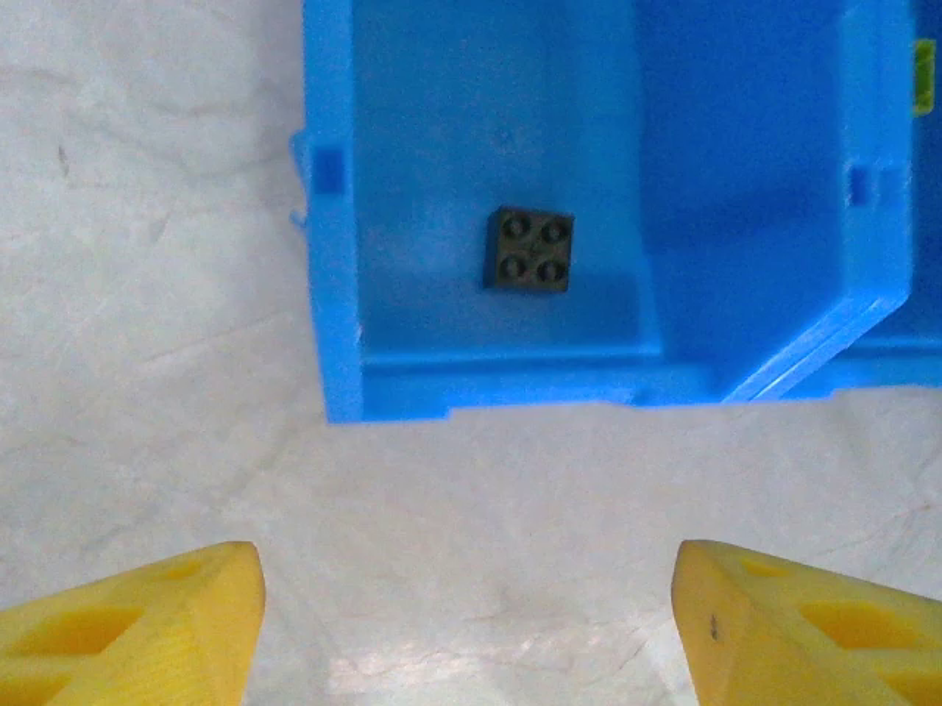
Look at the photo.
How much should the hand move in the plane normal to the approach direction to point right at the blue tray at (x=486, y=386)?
8 mm to the right, then 23 mm down

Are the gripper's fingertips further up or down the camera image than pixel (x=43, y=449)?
down

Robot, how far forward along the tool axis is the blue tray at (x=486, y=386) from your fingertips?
104 mm

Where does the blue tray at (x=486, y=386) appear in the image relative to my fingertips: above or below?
above

